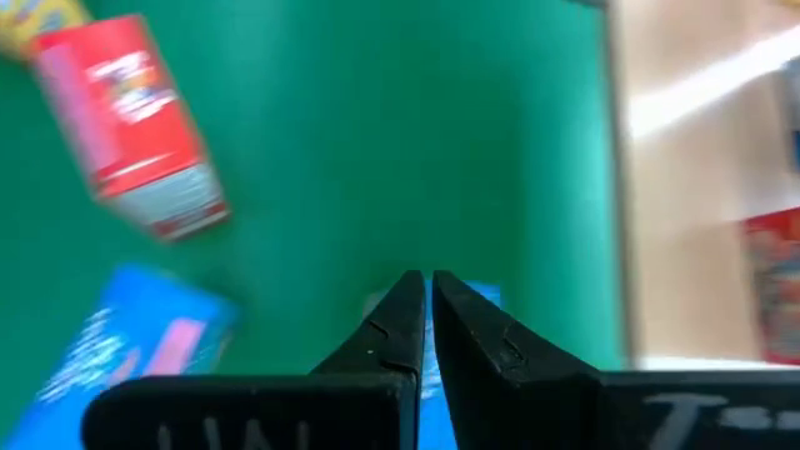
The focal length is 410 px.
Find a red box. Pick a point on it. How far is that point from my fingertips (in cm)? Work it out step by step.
Where the fingertips would meet: pixel (435, 294), depth ≈ 10.9 cm
Red box: pixel (104, 74), depth ≈ 16.0 cm
Ahead = object depth − fingertip depth = 16.0 − 10.9 = 5.1 cm
Right of the fingertips ≈ -12.6 cm
Down from the fingertips ≈ -7.8 cm
Total distance = √(ahead² + right² + down²) = √(5.1² + (-12.6)² + (-7.8)²) = 15.7 cm
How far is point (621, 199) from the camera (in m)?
0.201
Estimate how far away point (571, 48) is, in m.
0.402
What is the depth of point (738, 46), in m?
0.243
